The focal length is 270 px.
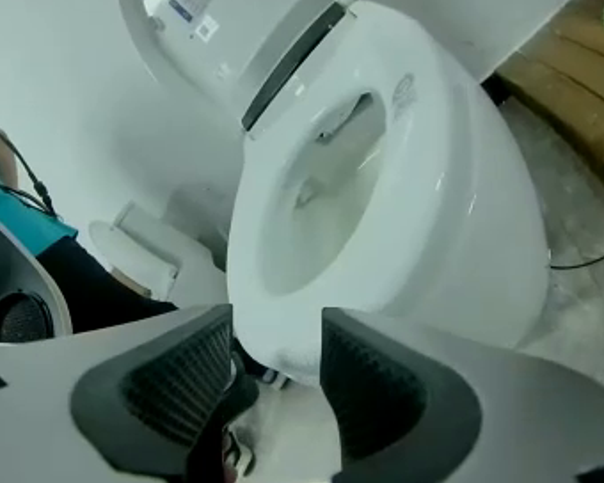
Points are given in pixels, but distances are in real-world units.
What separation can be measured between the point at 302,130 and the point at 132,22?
20.11 inches

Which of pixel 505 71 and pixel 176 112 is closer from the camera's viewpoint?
pixel 505 71

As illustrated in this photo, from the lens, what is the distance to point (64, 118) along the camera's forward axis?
2.326 ft

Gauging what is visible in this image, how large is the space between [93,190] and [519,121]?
1564mm

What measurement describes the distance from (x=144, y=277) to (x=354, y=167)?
0.963 meters

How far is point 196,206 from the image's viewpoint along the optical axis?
3.386 ft

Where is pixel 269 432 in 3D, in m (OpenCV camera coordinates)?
(-0.088, 0.598, 0.776)

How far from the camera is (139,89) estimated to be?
0.633 meters

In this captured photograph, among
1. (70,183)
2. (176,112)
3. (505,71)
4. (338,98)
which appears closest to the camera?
(338,98)

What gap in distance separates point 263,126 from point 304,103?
10.5cm

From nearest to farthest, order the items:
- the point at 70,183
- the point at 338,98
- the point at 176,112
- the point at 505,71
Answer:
the point at 338,98 < the point at 505,71 < the point at 176,112 < the point at 70,183

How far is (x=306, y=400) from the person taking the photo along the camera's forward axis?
73.7cm

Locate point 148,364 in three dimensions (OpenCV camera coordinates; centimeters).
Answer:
(-4.5, 3.9, 7.2)

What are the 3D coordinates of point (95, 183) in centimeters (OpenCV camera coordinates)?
(-91.7, -22.3, 97.4)

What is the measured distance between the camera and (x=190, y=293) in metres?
1.060

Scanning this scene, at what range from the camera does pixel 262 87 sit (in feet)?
1.486

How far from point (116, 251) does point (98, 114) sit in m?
0.552

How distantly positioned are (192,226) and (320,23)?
99.2cm

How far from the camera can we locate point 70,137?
30.60 inches

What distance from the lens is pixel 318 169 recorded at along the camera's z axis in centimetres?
45.7

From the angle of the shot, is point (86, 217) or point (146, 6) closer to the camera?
point (146, 6)

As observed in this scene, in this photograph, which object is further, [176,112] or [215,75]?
[176,112]

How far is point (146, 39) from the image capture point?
1.486 feet
